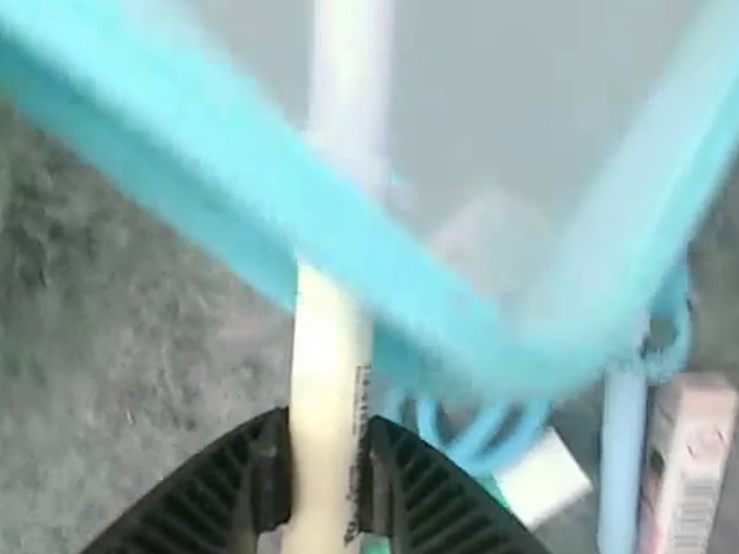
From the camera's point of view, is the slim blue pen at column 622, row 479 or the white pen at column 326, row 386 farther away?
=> The slim blue pen
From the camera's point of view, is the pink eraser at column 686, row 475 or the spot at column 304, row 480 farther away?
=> The pink eraser at column 686, row 475
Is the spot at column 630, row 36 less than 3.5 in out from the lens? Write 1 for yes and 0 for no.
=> 0
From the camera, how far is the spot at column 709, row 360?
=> 21.5 cm
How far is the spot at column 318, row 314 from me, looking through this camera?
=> 11.0 cm
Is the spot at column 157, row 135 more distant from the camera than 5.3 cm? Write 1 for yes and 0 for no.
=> 1
